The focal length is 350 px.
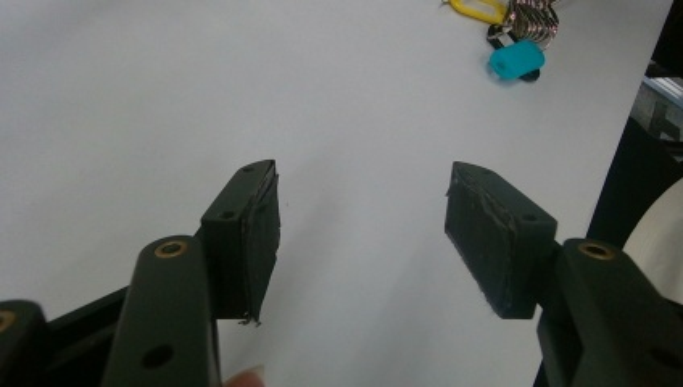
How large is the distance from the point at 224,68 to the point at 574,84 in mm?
227

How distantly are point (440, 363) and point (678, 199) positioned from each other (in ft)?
1.04

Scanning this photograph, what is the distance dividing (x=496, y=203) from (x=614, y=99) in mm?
231

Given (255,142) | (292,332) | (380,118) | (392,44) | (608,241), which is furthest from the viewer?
(608,241)

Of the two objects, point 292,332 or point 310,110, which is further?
point 310,110

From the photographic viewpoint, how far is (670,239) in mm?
286

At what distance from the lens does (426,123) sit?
19.3 centimetres

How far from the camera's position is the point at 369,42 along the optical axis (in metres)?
0.20

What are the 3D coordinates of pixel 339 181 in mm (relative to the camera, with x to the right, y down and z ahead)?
(-1, -6, 168)

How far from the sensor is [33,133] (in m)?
0.14

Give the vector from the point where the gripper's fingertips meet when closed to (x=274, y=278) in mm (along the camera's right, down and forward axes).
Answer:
(-32, 40, 37)

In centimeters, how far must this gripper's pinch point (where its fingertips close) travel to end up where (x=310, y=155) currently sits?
6.6

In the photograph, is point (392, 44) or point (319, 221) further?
point (392, 44)

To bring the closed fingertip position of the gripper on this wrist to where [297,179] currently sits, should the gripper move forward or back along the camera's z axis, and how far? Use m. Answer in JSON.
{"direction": "forward", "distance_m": 0.055}

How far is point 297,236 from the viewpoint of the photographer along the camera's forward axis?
154 mm

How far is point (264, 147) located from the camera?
0.539 feet

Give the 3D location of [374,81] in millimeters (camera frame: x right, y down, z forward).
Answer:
(18, -62, 194)

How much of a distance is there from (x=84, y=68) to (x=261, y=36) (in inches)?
3.29

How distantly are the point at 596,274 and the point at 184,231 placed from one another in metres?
0.14

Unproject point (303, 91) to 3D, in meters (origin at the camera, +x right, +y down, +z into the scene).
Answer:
(-0.020, -0.053, 0.181)

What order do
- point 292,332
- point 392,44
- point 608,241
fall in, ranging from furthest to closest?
point 608,241
point 392,44
point 292,332

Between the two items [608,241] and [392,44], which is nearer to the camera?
[392,44]

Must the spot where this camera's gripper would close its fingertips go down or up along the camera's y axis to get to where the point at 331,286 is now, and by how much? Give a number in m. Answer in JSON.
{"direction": "down", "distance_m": 0.044}

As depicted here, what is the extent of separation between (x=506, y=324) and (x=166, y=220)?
159 millimetres

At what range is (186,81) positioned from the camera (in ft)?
0.55

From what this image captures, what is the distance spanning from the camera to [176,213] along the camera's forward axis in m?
0.14

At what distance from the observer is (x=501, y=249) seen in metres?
0.08
